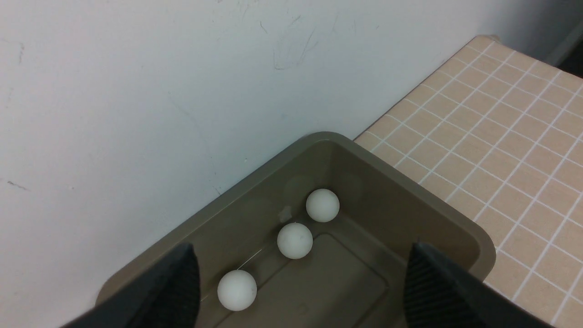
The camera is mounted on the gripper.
Point [400, 235] lies at roughly 454 millimetres from the camera.
Point [128, 268] lies at roughly 351 millimetres from the camera.
Point [195, 13] lies at roughly 275 millimetres from the camera.
Point [41, 131] lies at roughly 245 millimetres from the camera.
Point [336, 235] lies at roughly 488 millimetres from the camera.
Point [456, 308] lies at roughly 83 millimetres from the camera.
The distance between the lens and point [387, 169] is 449 millimetres.
Between point [400, 235] and point [41, 131], the distance is 352 millimetres.
